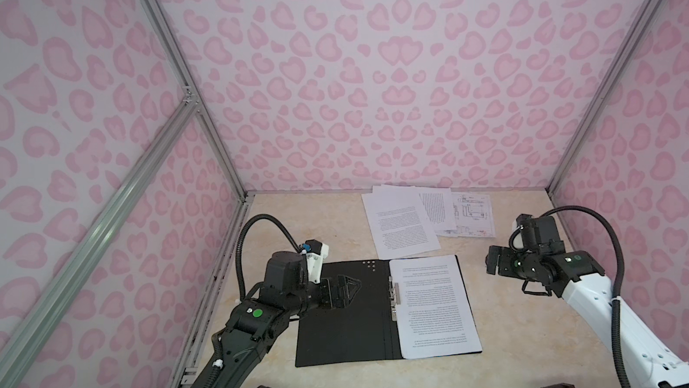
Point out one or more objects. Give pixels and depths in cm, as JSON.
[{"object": "back text paper sheet", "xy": [438, 202], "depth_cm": 118.9}, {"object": "large text paper sheet", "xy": [401, 226], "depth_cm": 112.1}, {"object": "orange and black folder", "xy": [370, 334], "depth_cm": 88.4}, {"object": "diagonal aluminium frame bar", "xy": [51, 293], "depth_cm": 53.7}, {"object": "technical drawing paper sheet", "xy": [474, 217], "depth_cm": 115.6}]
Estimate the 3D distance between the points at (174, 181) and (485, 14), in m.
0.94
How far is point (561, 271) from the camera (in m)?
0.54
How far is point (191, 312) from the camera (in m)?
0.97
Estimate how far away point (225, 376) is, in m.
0.47
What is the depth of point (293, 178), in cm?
122.4
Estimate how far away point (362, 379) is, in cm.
81.8
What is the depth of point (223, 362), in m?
0.48
